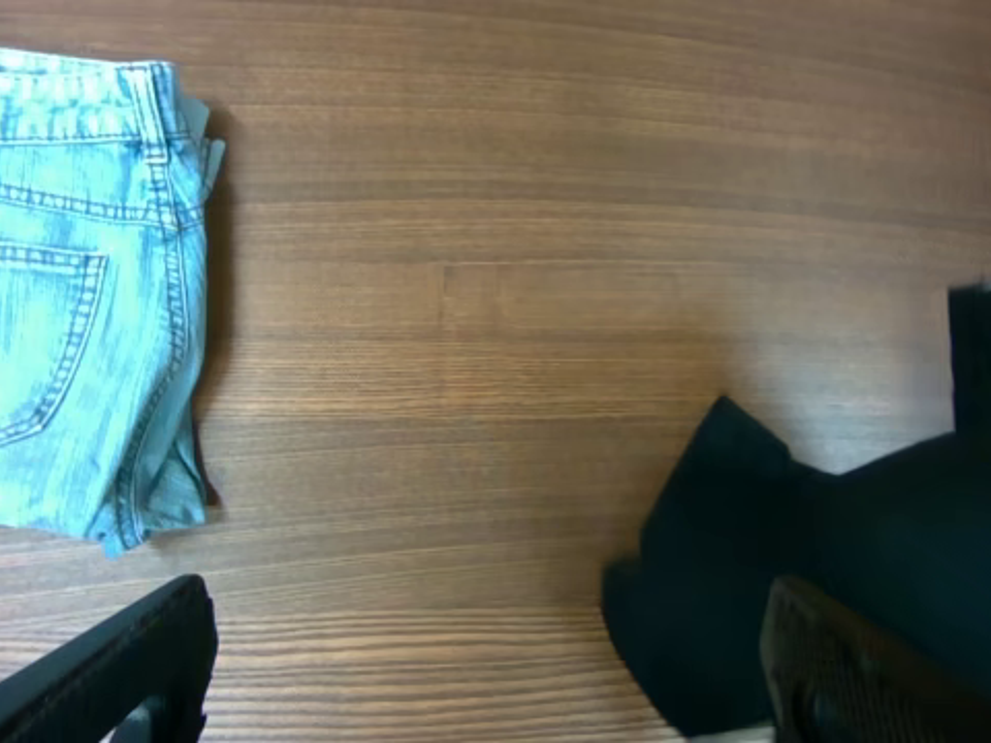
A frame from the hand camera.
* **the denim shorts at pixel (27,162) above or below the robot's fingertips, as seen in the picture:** above
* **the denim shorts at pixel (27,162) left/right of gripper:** left
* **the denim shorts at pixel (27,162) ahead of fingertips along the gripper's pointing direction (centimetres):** 31
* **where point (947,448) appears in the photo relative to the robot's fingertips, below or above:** above
